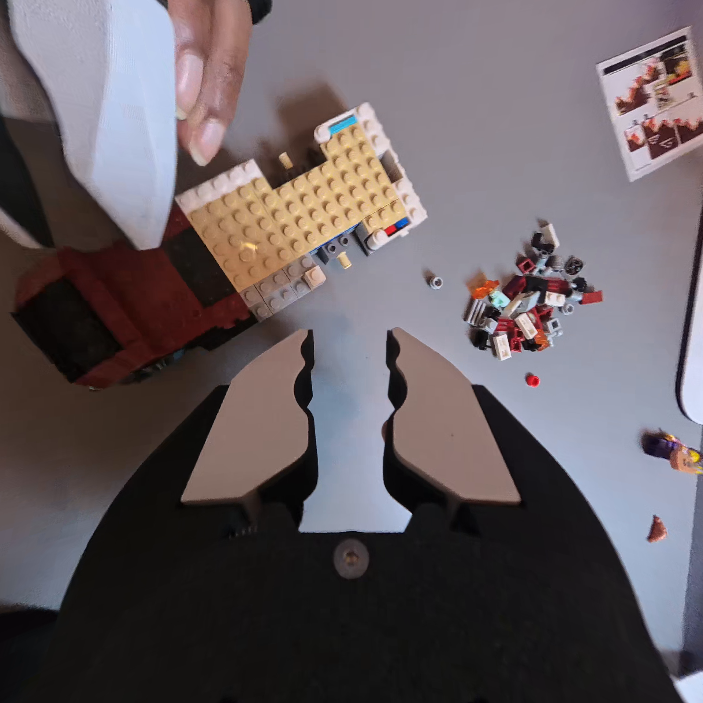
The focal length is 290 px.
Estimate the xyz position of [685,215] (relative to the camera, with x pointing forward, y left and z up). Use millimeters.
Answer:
(234, -265, 108)

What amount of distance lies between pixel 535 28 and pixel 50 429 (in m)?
0.364

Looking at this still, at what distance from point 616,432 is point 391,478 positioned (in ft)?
0.818

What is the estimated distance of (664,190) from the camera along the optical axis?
0.743 feet

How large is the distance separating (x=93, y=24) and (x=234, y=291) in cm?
8.3

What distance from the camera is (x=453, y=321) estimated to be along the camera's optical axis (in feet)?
0.622

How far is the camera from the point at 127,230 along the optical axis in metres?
0.083

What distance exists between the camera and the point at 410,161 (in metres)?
0.176

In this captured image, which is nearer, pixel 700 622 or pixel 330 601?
pixel 330 601

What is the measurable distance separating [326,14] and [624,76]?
0.216 meters

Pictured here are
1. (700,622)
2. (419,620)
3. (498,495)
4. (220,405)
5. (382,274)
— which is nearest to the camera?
(419,620)

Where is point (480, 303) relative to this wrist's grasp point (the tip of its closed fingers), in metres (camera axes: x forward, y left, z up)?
(0.047, -0.084, 0.023)

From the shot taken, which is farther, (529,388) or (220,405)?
(529,388)

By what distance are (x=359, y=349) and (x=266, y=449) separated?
0.109 m

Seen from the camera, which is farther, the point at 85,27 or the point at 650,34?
the point at 650,34

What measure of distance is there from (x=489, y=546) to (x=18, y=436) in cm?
19.9

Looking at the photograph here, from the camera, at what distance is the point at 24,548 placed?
0.140 m

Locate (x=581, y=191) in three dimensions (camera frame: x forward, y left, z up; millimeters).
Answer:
(208, -162, 113)

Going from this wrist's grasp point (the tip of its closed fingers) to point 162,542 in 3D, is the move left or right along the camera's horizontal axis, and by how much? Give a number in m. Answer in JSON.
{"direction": "left", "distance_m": 0.035}

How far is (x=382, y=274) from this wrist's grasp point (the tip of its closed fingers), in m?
0.053

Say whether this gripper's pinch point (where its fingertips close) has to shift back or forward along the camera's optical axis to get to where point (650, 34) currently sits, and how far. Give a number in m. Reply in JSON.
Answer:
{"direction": "forward", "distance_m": 0.071}

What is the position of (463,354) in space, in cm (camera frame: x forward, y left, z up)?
(19.2, -7.3, -0.2)

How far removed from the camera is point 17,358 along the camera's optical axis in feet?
0.446

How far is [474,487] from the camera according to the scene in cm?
6.4

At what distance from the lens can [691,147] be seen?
0.231m

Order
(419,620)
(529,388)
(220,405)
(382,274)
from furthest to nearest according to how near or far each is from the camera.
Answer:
(529,388) → (382,274) → (220,405) → (419,620)

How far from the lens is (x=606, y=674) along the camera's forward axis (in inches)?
1.51
